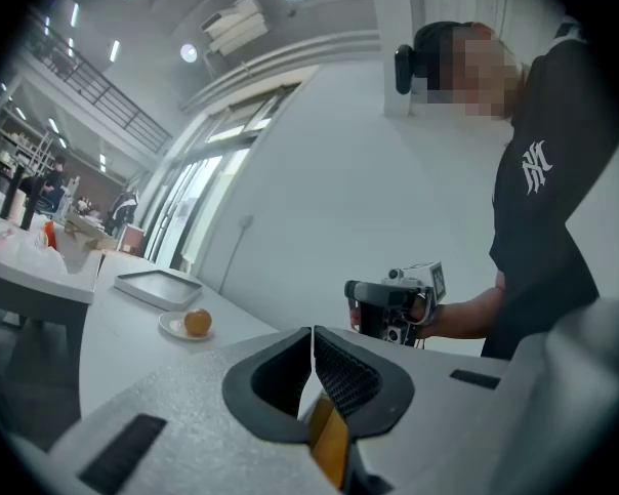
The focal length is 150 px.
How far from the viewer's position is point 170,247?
5.576 feet

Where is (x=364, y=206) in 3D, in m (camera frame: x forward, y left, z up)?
(0.847, -0.314, 0.235)

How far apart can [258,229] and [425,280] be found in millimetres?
960

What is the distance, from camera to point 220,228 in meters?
1.099

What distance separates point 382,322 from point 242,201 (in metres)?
1.210

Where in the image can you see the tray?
[159,287]

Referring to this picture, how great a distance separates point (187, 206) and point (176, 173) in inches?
49.33

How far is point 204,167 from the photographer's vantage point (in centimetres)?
208.3

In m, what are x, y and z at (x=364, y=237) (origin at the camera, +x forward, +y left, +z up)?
(0.800, -0.292, 0.055)

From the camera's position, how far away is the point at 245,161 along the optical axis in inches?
48.93

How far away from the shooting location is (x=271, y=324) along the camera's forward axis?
2.583 feet

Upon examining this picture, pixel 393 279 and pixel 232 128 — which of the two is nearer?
pixel 393 279

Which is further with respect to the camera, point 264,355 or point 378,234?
point 378,234

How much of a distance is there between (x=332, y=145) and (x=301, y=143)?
0.266 meters

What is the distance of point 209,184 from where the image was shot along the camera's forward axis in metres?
1.805

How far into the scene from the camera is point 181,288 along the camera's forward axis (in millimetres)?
572

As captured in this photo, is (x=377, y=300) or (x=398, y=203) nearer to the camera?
(x=377, y=300)

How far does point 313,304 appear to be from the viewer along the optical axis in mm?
767
